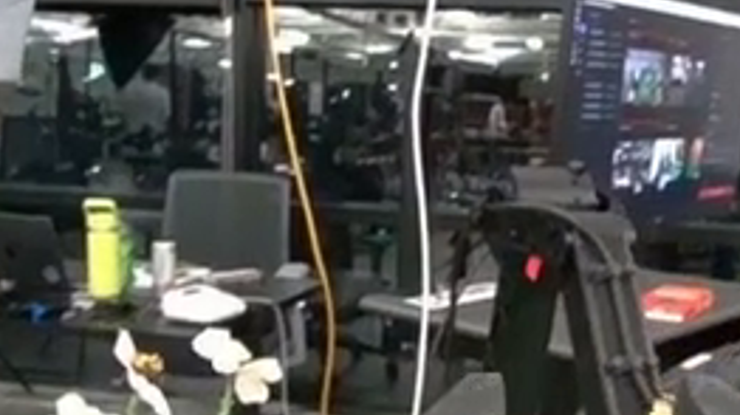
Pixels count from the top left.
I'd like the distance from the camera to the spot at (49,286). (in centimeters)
Maybe 256.5cm.
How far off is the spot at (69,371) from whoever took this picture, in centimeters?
The camera is 416.8cm from the spot at (69,371).
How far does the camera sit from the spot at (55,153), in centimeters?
The camera is 385.3cm from the spot at (55,153).
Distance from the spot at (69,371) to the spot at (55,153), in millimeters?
Best guess: 975mm.
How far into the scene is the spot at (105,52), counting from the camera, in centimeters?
About 380.1cm.
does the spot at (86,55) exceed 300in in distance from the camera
no
